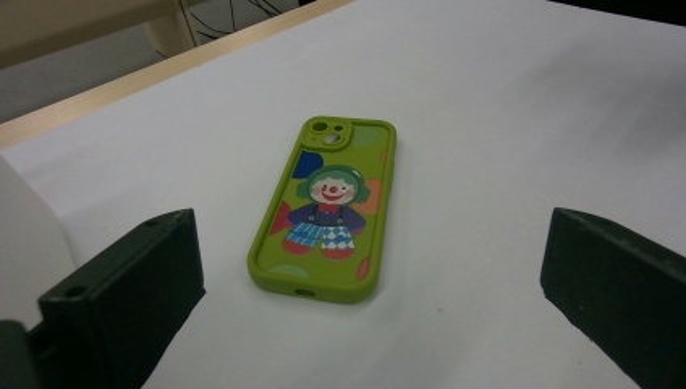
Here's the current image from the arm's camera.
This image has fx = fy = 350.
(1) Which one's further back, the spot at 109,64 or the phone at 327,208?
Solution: That would be the spot at 109,64.
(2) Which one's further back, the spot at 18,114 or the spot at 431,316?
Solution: That would be the spot at 18,114.
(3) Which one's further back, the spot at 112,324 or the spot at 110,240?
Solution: That would be the spot at 110,240.
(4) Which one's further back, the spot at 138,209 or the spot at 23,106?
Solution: That would be the spot at 23,106.
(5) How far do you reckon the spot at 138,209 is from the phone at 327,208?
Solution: I'd say 13.8 centimeters.
